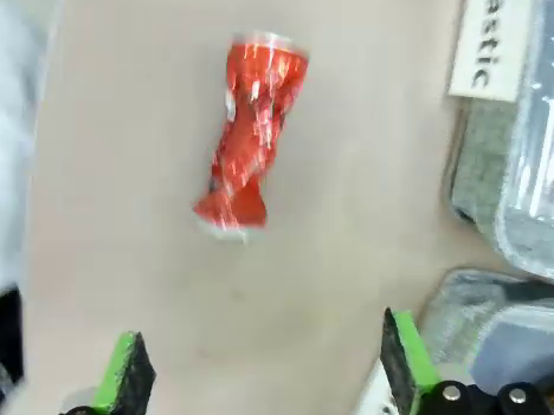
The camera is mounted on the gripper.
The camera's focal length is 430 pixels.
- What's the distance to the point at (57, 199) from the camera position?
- ~12.4 inches
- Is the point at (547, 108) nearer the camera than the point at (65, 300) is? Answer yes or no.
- Yes
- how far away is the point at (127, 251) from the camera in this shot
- ~12.6 inches
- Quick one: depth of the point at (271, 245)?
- ~12.4 inches
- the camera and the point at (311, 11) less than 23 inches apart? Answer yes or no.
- Yes
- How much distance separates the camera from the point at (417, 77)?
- ~11.5 inches
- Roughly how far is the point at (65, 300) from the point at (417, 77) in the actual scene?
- ~13.1 inches
